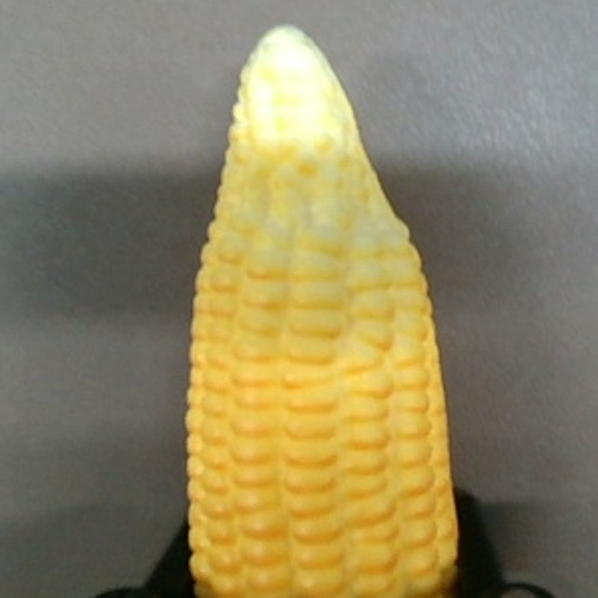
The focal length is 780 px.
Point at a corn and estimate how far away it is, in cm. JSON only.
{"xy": [320, 478], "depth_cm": 11.7}
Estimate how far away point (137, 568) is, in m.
0.153
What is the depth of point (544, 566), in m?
0.152
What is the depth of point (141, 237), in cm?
14.6
